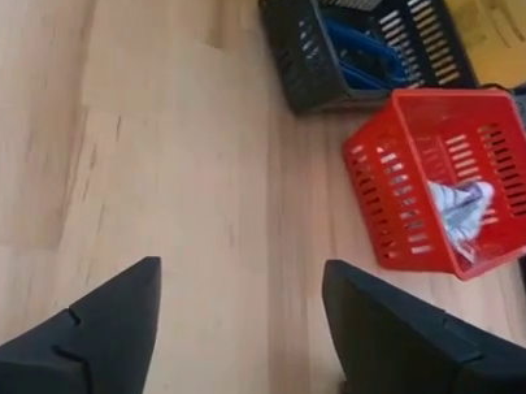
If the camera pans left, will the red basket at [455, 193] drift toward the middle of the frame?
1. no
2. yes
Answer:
1
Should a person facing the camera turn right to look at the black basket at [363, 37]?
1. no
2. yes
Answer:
1
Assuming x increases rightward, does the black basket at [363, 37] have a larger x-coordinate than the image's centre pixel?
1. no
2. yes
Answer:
2
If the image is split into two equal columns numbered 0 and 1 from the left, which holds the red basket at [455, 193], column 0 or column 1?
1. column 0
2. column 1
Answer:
2
